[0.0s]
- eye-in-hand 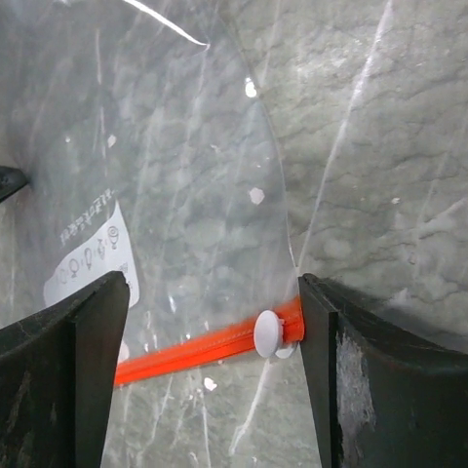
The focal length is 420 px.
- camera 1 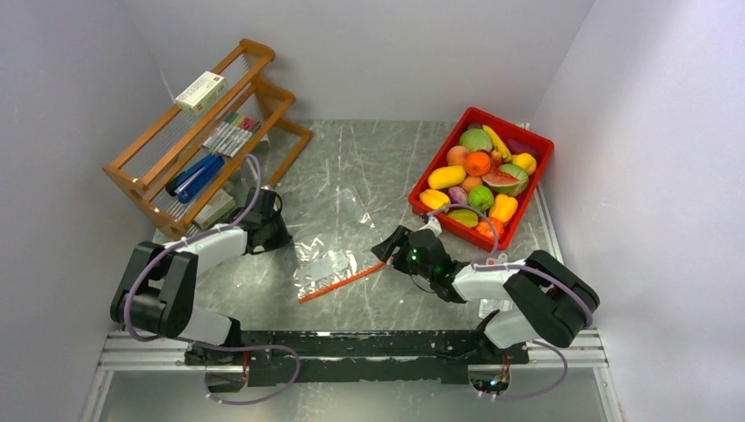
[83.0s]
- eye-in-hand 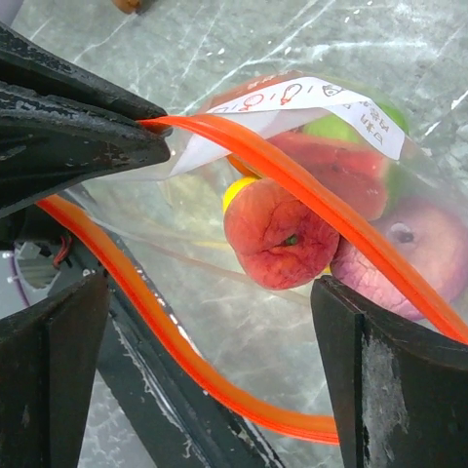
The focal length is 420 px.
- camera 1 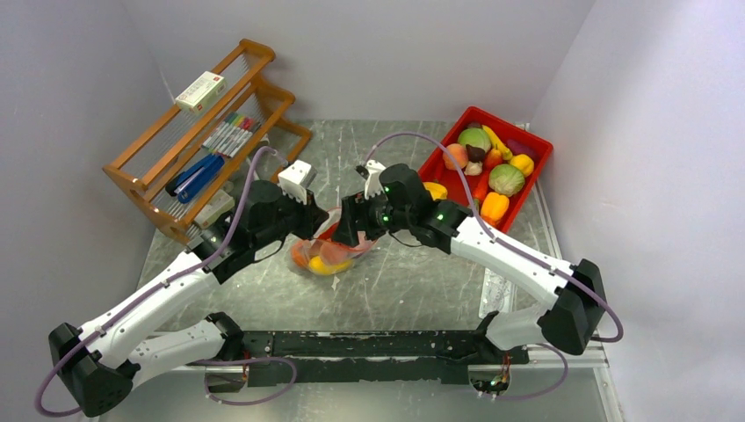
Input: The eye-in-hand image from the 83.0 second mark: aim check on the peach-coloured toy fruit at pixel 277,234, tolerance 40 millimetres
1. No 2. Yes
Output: 1
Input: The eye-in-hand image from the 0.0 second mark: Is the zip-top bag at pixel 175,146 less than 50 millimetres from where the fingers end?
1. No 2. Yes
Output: 1
